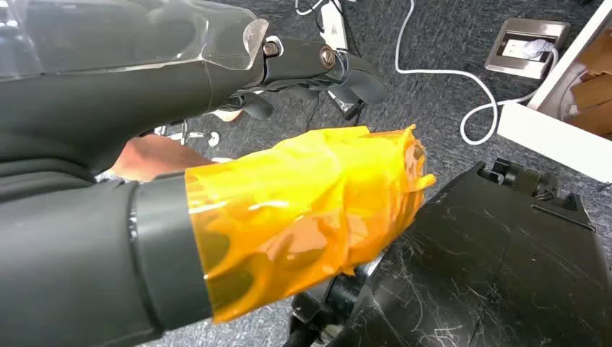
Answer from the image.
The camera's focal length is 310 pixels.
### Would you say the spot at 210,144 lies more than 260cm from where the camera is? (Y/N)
N

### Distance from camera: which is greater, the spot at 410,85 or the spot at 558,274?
Probably the spot at 410,85.

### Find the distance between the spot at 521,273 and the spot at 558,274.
It's about 1.9cm.

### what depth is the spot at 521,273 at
Estimated at 14.7cm.

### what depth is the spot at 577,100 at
56.0cm or so.

